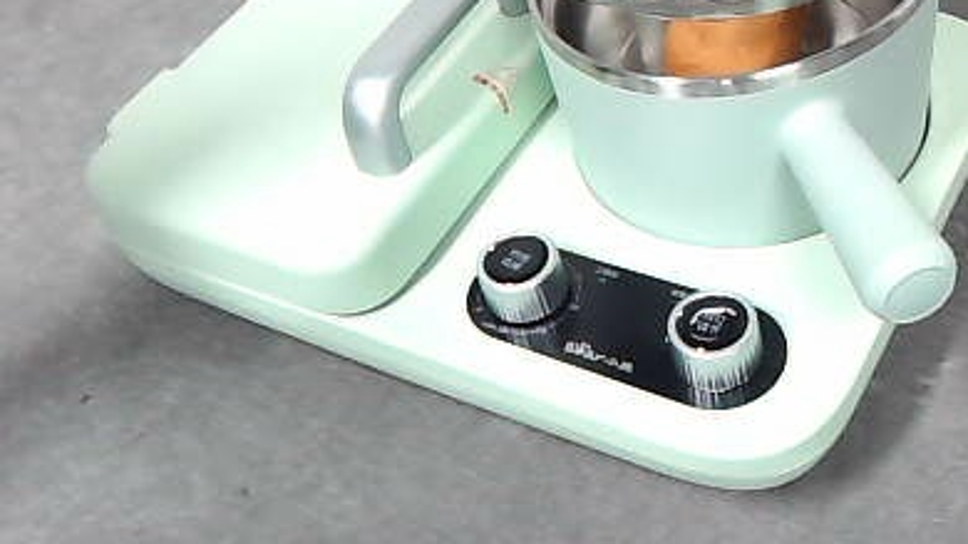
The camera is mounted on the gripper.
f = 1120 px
Prompt: Which way, right or left, is the wrong direction to pan the camera to centre the side handle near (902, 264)?
Response: left

Prompt: Which way should I slide the picture under the crop box to centre the side handle, right or left?
Response: left

